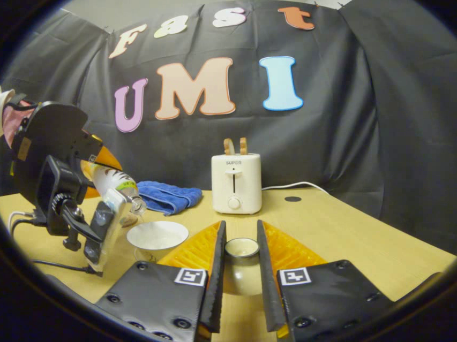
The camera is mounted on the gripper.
With a depth crop keeping only points closer than some threshold, which of the white teacup lid or the white toaster could be kept while the other is removed?

the white teacup lid

If the white teacup lid and the white toaster swapped places, would the white teacup lid end up closer to the camera than it is now?

no

